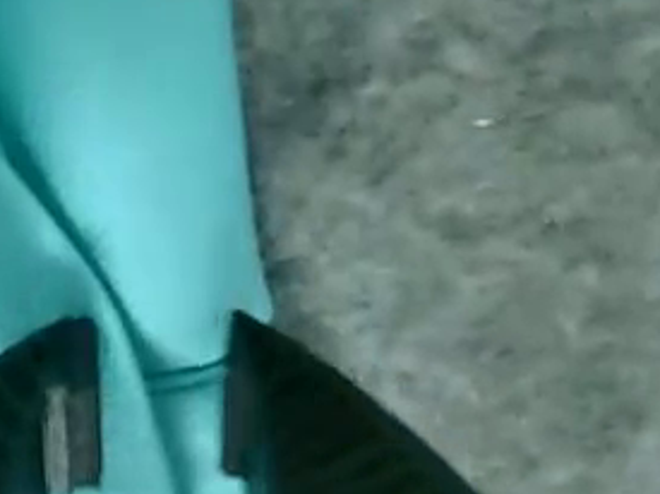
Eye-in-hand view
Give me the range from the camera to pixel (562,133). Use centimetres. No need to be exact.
14 centimetres

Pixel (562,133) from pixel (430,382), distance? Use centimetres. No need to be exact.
5 centimetres

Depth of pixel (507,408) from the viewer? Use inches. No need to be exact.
7 inches

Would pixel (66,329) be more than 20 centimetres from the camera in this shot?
no

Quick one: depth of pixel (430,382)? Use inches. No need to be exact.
7 inches

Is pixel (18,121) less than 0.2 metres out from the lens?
yes

